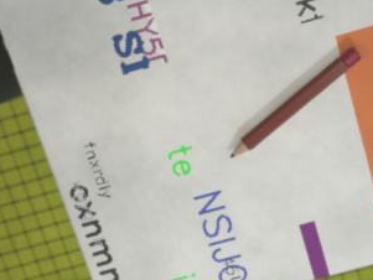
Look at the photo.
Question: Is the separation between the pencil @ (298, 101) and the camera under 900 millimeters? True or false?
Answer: True.

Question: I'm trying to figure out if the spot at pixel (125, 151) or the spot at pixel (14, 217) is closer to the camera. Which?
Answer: The spot at pixel (125, 151).

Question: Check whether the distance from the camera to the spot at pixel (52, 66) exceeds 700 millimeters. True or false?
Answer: False.

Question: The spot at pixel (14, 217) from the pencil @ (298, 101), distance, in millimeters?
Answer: About 903 millimeters.

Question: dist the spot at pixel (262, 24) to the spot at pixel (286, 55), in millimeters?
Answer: About 27 millimeters.

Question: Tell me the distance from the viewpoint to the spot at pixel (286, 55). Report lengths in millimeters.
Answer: About 388 millimeters.

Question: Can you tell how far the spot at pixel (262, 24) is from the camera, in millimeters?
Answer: About 385 millimeters.

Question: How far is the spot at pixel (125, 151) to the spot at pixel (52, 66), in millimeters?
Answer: About 76 millimeters.

